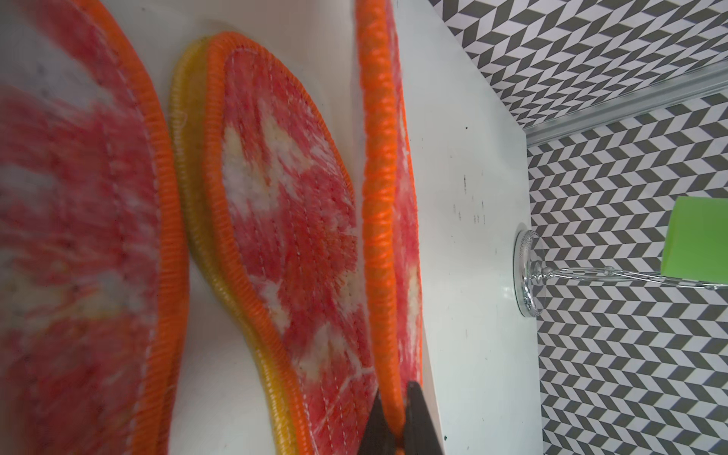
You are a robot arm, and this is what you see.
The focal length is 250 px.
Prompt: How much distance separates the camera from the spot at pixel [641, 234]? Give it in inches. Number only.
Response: 19.6

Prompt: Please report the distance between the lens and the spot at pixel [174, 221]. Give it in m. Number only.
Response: 0.086

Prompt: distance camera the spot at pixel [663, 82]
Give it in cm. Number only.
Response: 45.3

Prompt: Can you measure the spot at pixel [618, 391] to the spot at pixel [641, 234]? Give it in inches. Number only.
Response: 11.6

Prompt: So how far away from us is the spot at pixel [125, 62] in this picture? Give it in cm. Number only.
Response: 7.8

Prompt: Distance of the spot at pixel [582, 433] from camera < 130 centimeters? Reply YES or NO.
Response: YES

